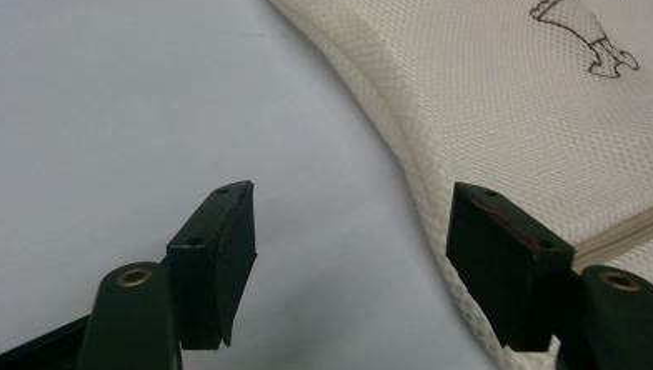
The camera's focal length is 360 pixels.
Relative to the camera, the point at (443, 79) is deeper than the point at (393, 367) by 81 millimeters.
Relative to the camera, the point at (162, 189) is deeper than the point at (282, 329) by 21 millimeters.
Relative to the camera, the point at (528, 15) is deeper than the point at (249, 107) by 71 millimeters.
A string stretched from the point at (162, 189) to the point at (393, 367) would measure 110 millimeters.
